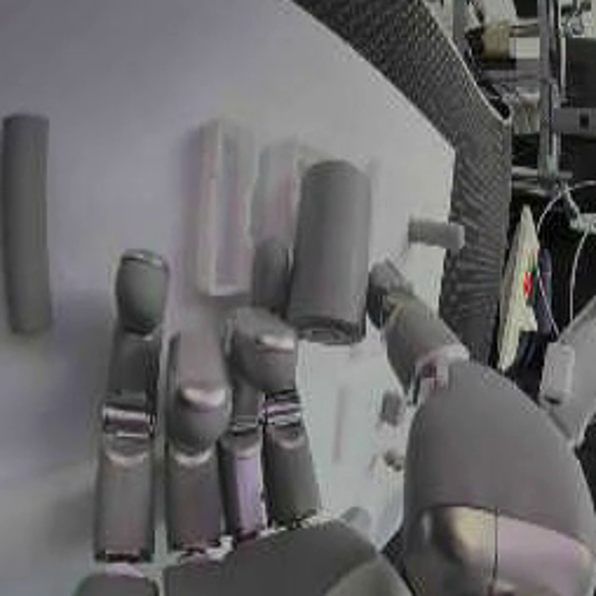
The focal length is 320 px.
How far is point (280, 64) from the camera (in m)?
0.126
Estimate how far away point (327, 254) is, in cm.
11.7
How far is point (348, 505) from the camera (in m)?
0.255
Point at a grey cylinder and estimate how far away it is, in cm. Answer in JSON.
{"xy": [332, 231], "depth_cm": 11.8}
